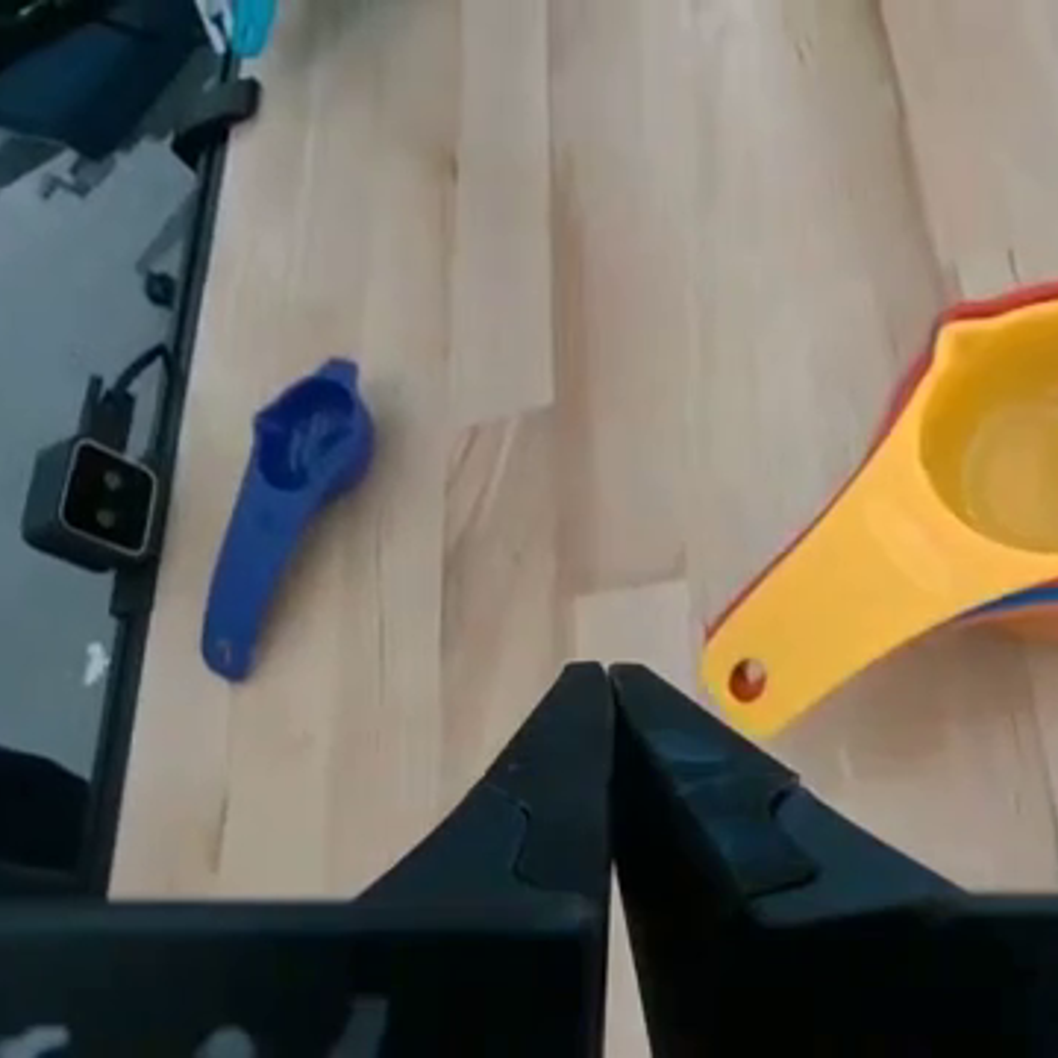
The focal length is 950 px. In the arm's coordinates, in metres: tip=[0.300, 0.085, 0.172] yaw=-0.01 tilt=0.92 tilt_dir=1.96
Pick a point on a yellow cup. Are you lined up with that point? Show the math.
Yellow cup: pixel (1050, 465)
Going straight down, the gripper lands at: (873, 872)
Gap right in the image: about 0.062 m
Gap up in the image: about 0.087 m
Image right, in the arm's axes = (cos(yaw), sin(yaw)) = (cos(-0.01), sin(-0.01)) = (1.000, -0.010)
Image up, in the arm's axes = (-sin(yaw), cos(yaw)) = (0.010, 1.000)
Move = gap right * image right + gap up * image up = 0.062 * (1.000, -0.010) + 0.087 * (0.010, 1.000) = (0.063, 0.086) m
New position = tip + move = (0.300, 0.085) + (0.063, 0.086) = (0.363, 0.171) m
Distance to move = sqrt(0.063^2 + 0.086^2) = 0.107 m
Lined up (within 0.02 m)? 0.107 >= 0.02, so no
